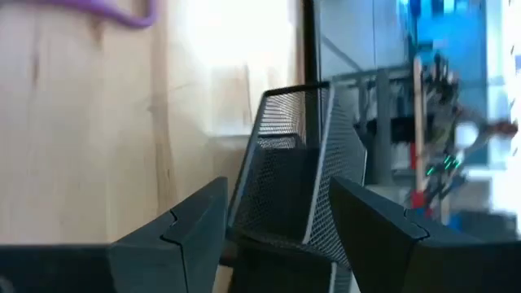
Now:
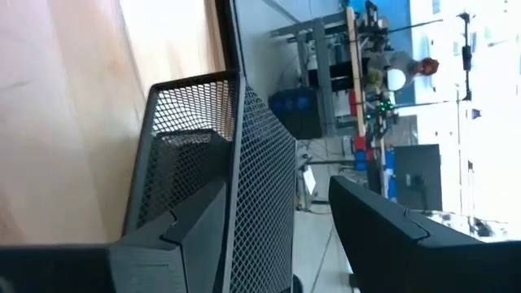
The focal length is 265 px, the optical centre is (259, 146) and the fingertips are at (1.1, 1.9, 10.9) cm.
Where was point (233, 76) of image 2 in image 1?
[325, 84]
